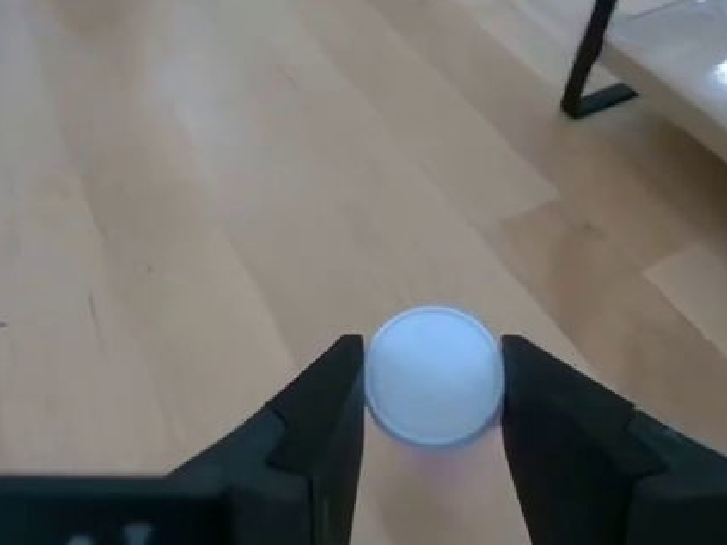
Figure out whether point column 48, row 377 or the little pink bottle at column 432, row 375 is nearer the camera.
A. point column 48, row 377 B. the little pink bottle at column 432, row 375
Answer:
B
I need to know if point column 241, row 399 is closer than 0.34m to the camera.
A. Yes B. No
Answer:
A
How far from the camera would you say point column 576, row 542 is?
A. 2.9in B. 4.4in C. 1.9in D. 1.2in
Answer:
A
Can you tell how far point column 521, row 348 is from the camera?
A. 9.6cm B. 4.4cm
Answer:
A
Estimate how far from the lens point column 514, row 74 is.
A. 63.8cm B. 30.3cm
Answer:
B
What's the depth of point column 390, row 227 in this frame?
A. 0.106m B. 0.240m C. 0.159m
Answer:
B
